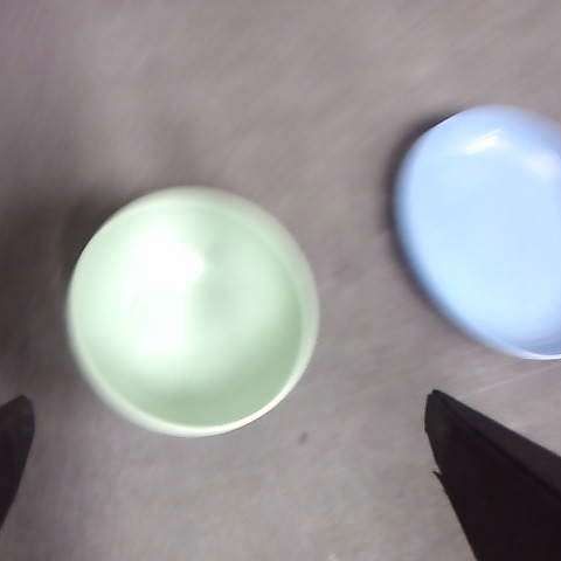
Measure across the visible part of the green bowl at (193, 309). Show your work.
True size ≈ 13.7 cm
Edge pixels: (104, 224), (280, 399)
Apparent size = √((280 - 104)² + (399 - 224)²) = 248 px
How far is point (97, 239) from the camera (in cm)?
29.0
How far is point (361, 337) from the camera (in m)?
0.37
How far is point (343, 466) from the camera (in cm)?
34.4
